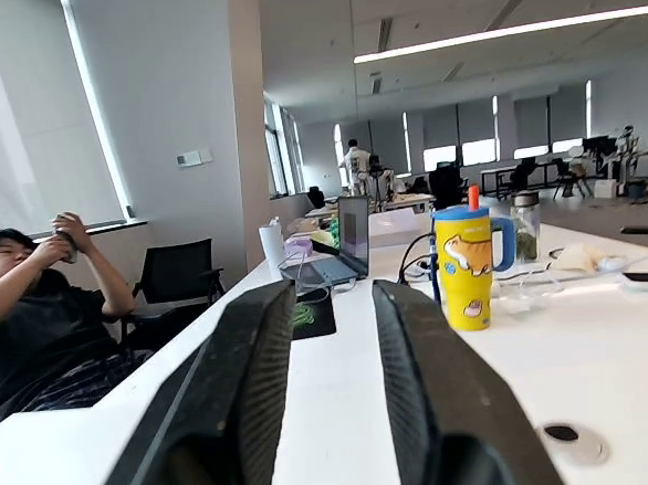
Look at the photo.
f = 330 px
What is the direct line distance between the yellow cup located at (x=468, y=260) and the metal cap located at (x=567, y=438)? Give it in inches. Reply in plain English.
About 10.9 inches apart.
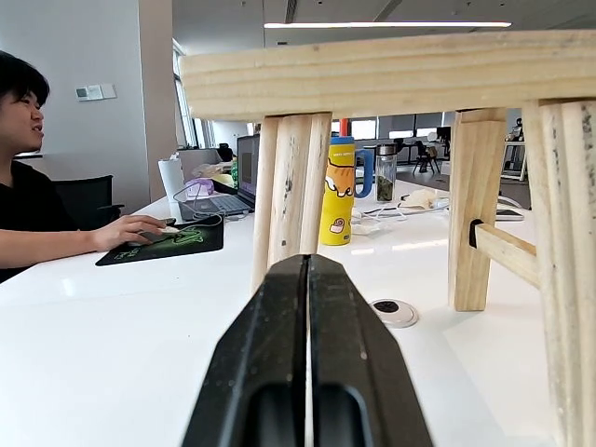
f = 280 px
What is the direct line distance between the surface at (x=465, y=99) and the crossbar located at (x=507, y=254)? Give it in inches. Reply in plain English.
About 6.0 inches apart.
